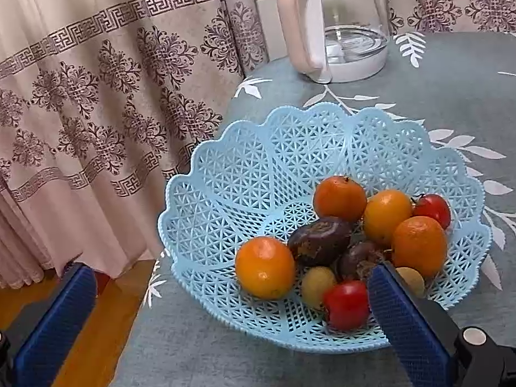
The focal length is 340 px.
Estimate how far from the lens the light blue lattice basket is. 281 millimeters from the camera.
Give me the width of the orange seen at (264, 261), please. About 37 millimeters across.
Tell me the distance between the light blue lattice basket seen at (249, 184) and the orange seen at (264, 261). Straight line: 94 millimeters.
